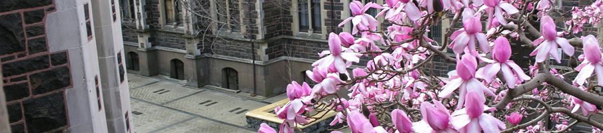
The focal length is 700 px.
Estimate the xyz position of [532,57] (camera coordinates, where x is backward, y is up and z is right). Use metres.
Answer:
(-14.29, 0.18, 4.69)

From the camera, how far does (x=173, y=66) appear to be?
2222cm

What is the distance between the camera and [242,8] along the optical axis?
725 inches

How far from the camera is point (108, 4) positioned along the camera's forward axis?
18.8 feet

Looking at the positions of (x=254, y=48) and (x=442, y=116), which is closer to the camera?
(x=442, y=116)

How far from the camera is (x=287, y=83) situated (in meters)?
19.1

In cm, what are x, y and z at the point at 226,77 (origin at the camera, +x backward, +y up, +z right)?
(-2012, -31, -213)

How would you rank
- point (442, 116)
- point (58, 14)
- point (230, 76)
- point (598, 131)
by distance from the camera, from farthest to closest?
1. point (230, 76)
2. point (598, 131)
3. point (58, 14)
4. point (442, 116)

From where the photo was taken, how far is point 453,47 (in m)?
3.23

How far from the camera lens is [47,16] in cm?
486

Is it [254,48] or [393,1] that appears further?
[254,48]

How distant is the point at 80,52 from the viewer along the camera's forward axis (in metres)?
5.04

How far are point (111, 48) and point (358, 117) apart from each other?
3287 millimetres

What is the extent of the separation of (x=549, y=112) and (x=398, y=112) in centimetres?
156

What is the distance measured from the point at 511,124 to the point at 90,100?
3.25 metres

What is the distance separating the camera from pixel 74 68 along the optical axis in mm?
5043

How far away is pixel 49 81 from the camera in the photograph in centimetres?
496

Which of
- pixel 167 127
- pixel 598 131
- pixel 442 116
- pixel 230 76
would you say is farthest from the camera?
pixel 230 76

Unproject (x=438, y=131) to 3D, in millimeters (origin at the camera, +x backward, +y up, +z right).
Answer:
(-2688, -248, 523)

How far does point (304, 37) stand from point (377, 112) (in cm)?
1269

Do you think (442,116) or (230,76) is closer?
(442,116)

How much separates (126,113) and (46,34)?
1.46 m

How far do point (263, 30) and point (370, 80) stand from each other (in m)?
13.5
